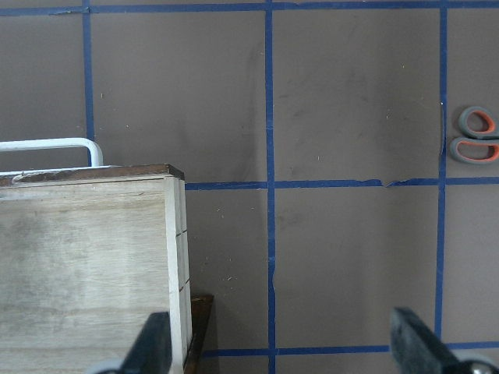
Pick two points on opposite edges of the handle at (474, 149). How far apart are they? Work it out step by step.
Actual size ≈ 3.3 cm
Edges: (473, 164), (475, 140)
Size in pixels = √((475 - 473)² + (164 - 140)²) = 24 px
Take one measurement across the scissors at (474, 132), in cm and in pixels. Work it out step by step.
Actual size ≈ 7.8 cm
Edges: (474, 106), (474, 164)
Size in pixels = 164 - 106 = 58 px
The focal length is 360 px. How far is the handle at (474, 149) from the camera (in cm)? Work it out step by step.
Depth = focal length · actual size / size in pixels = 360 · 3.3 / 24 = 49.5 cm
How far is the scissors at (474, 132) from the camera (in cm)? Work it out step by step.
Depth = focal length · actual size / size in pixels = 360 · 7.8 / 58 = 48.4 cm
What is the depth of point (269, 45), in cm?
48.3
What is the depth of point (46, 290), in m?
0.38
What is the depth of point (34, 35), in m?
0.48
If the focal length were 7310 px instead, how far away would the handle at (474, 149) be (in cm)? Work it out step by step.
Depth = focal length · actual size / size in pixels = 7310 · 3.3 / 24 = 1005.1 cm
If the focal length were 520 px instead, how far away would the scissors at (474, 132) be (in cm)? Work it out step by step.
Depth = focal length · actual size / size in pixels = 520 · 7.8 / 58 = 69.9 cm
